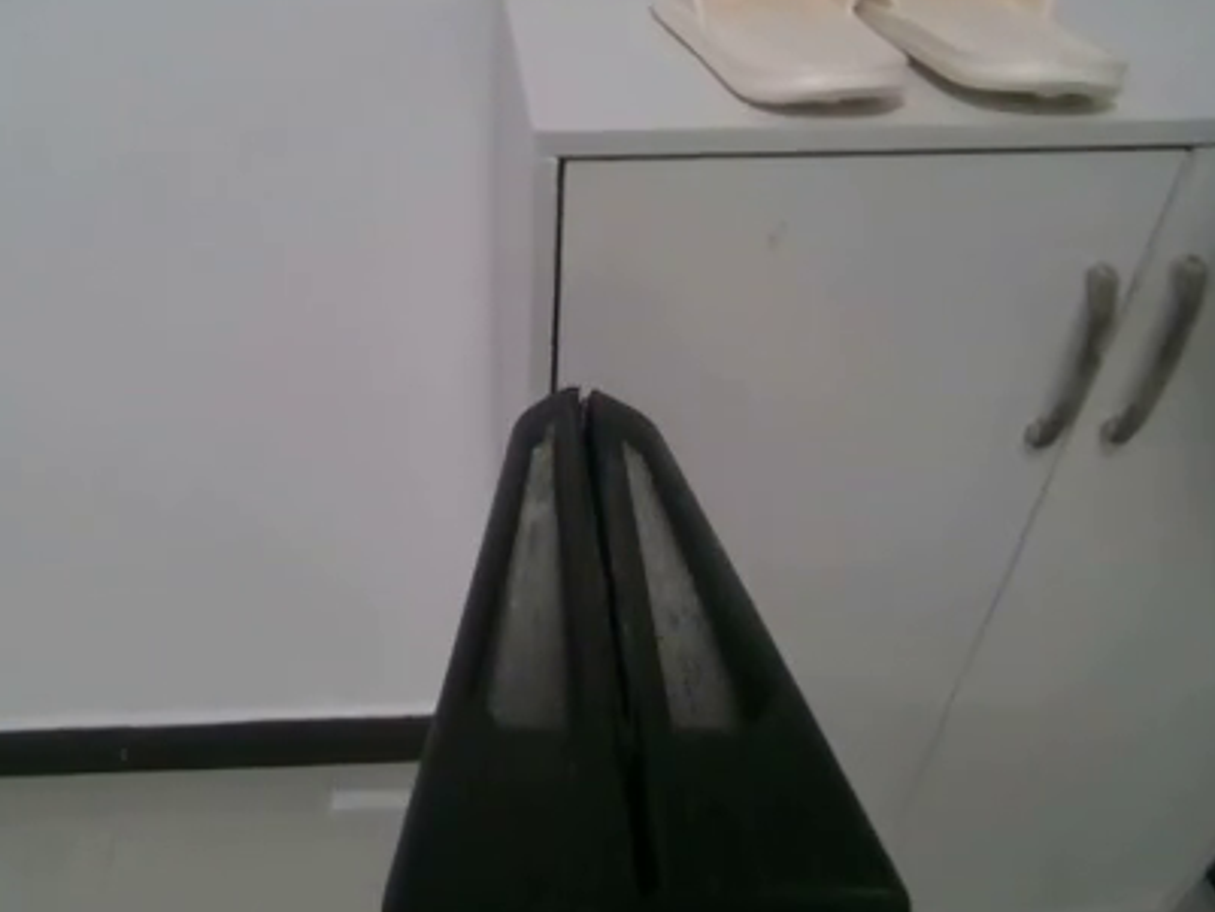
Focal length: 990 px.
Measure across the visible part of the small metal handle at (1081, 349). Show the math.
Actual size ≈ 9.3 cm
Opposite edges: (1044, 447), (1111, 271)
Size in pixels = √((1111 − 1044)² + (447 − 271)²) = 188 px
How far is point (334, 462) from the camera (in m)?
0.842
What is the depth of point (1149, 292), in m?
0.454
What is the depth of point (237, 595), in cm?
92.7
